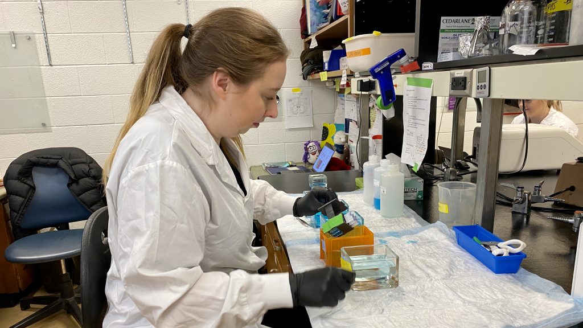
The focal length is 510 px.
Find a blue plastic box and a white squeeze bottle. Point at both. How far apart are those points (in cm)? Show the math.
Blue plastic box: pixel (483, 253), depth ~ 131.8 cm
White squeeze bottle: pixel (391, 192), depth ~ 165.4 cm
Gap across the image ~ 21.8 cm
Depth gap = 165.4 - 131.8 = 33.6 cm
Distance = sqrt(gap across the image**2 + depth gap**2) = sqrt(21.8**2 + 33.6**2) = 40.1 cm
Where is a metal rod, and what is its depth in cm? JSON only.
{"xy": [489, 161], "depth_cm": 140.1}
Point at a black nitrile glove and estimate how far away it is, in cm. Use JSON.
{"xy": [320, 286], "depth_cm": 114.3}
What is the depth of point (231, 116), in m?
1.27
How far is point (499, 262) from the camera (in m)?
1.27
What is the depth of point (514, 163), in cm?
207.0
